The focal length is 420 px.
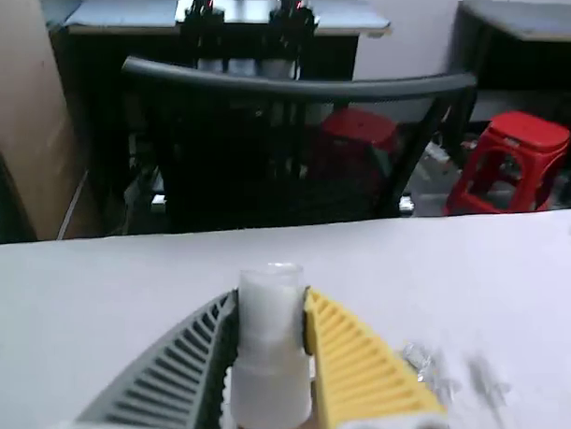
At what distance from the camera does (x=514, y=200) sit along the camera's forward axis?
1779 mm

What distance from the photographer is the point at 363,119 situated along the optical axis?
64.1 cm

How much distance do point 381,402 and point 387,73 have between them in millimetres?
2452

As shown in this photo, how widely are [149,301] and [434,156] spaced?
2.223 metres

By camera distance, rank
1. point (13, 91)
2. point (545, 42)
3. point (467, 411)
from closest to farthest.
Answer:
point (467, 411), point (13, 91), point (545, 42)

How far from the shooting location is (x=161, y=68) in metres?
0.537

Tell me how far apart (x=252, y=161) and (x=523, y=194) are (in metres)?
1.452

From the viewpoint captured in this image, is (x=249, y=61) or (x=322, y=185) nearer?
(x=322, y=185)

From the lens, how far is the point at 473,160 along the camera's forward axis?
73.40 inches

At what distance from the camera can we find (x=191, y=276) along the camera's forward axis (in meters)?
0.523

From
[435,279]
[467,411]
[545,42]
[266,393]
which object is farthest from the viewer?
[545,42]

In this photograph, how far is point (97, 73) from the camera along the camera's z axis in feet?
5.817

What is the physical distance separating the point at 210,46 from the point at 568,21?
5.745 ft

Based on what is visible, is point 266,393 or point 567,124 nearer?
point 266,393

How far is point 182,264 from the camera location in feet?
1.773

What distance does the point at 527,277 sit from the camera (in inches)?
21.43

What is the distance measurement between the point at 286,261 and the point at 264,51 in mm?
867

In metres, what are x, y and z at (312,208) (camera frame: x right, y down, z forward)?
(0.052, -0.011, 0.813)

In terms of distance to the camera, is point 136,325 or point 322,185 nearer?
point 136,325

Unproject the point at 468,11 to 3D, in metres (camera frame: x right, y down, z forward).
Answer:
(0.914, -1.012, 2.110)

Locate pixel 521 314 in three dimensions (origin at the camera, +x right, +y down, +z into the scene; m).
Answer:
(0.275, 0.116, 0.494)

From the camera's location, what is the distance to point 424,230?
0.611 meters

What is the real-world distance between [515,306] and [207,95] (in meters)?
0.470
